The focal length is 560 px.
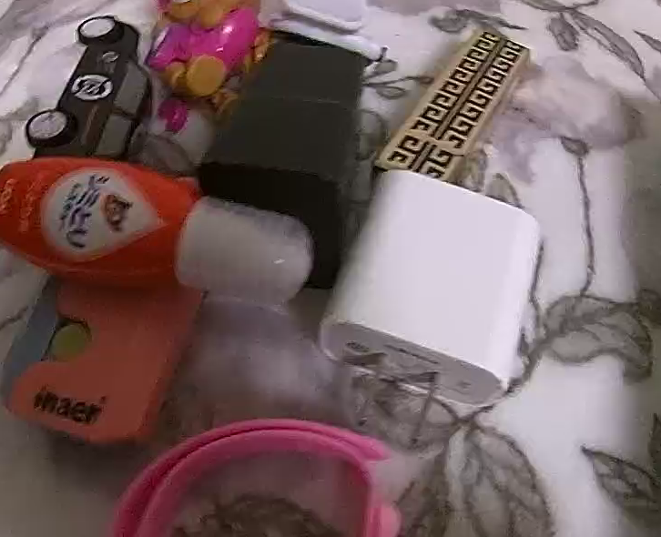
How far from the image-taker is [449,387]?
0.122 m

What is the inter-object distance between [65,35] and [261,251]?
171 mm

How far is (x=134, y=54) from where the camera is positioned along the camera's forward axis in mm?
157

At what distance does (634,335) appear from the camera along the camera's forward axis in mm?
138

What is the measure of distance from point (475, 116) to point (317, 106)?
5.5 cm

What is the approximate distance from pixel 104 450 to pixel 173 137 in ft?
0.321

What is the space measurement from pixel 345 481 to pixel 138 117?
11.4 centimetres

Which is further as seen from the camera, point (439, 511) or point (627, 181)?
point (627, 181)

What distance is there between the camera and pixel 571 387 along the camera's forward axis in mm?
131

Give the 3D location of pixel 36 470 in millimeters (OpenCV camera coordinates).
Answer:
(-73, 47, 118)

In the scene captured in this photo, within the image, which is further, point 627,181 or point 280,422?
point 627,181

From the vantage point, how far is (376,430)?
0.410 ft

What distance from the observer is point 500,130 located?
17.3cm

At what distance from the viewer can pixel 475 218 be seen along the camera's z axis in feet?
0.402

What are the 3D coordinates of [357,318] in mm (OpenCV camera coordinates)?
(5, 10, 111)

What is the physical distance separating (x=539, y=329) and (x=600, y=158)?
7.1 cm

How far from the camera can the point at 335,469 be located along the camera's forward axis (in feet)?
0.394

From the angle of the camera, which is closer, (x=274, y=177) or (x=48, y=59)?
(x=274, y=177)

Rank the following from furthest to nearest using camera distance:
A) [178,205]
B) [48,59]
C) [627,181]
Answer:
[48,59] → [627,181] → [178,205]

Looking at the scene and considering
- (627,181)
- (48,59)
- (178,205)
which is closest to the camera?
(178,205)

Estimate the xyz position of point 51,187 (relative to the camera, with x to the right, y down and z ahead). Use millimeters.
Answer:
(-59, -20, 110)

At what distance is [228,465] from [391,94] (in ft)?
0.417

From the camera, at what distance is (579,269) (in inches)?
5.82
